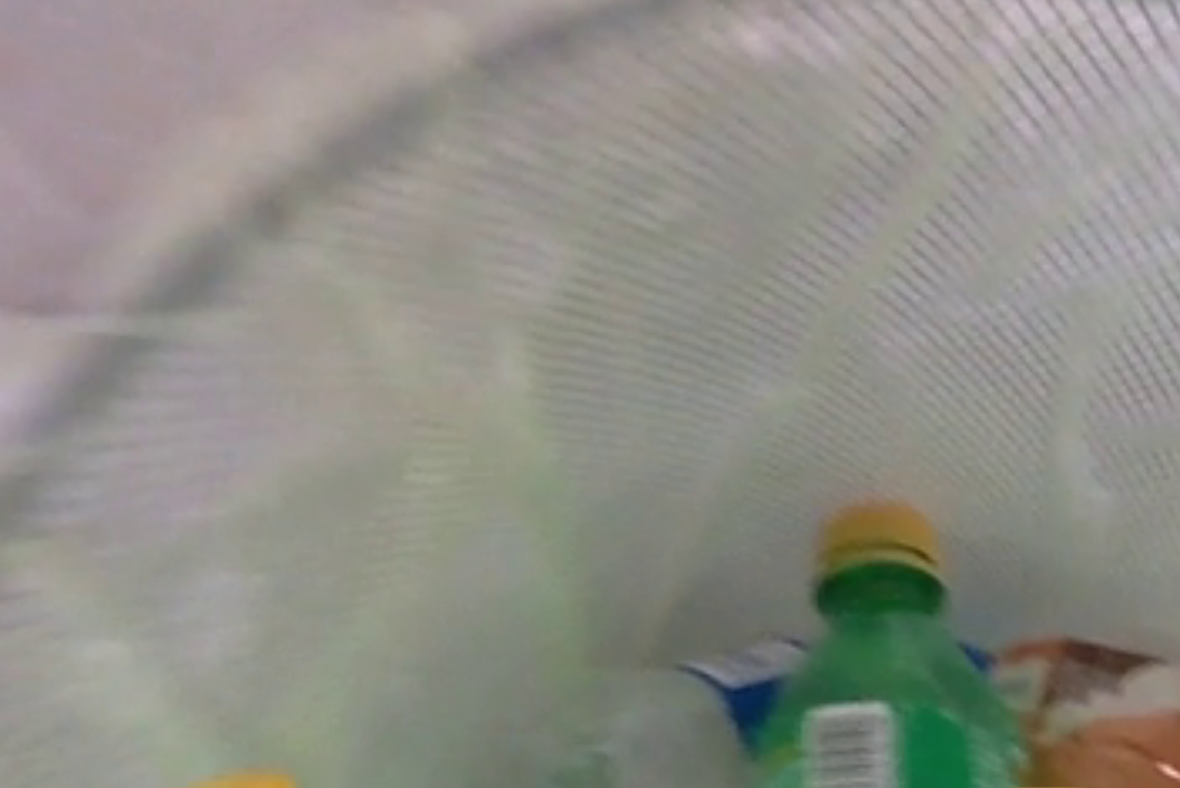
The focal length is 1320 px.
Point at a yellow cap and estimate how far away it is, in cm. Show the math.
Pixel: (886, 531)
Opposite edges: (818, 540), (935, 537)
Span in pixels = √((935 − 818)² + (540 − 537)²) = 117 px
Real span ≈ 2.7 cm
Distance = focal length × real span / span in pixels = 1320 × 2.7 / 117 = 30.5 cm
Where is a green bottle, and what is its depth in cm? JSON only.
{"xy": [893, 749], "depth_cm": 27.0}
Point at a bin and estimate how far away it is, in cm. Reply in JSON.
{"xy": [983, 149], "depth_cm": 18.3}
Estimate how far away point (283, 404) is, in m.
0.17
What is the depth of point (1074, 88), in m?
0.18
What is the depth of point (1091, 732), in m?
0.29
